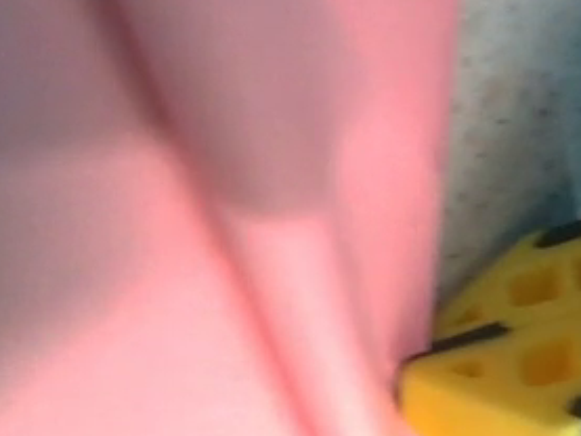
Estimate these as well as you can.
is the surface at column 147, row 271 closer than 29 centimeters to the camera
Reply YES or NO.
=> YES
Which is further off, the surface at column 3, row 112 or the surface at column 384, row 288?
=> Looks like the surface at column 384, row 288.
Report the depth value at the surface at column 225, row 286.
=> It's about 12.7 centimeters away.
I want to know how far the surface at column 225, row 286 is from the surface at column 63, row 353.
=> Estimated: 2.5 centimeters.
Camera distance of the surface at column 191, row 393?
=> 12.9 centimeters or so.
